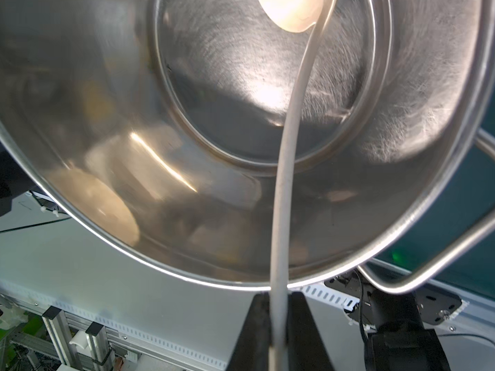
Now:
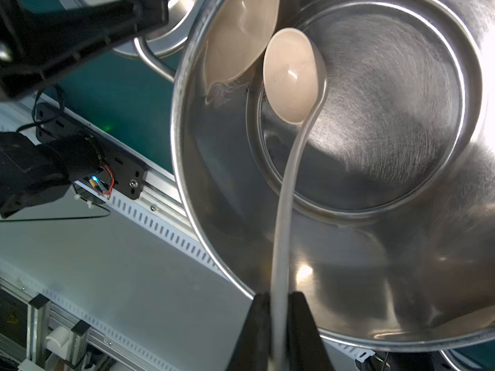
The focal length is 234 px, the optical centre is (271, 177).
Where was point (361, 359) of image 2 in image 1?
[349, 307]
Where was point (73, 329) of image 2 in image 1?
[87, 331]
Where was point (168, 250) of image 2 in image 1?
hidden
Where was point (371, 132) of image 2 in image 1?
[283, 66]
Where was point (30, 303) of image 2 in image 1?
[44, 315]
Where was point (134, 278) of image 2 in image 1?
[121, 274]
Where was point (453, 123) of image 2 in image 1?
[365, 29]
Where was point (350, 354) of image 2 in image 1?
[336, 304]
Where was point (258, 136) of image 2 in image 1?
[174, 102]
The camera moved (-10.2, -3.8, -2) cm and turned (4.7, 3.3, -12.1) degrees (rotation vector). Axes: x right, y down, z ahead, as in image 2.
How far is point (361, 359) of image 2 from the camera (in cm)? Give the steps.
Match in image 1: (349, 307)
Lens distortion: small, but non-square pixels can throw off triangulation
Estimated depth ≈ 42.2 cm
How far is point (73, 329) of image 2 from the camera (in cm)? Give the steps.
Match in image 1: (87, 331)
Lens distortion: small, but non-square pixels can throw off triangulation
Estimated depth ≈ 58.0 cm
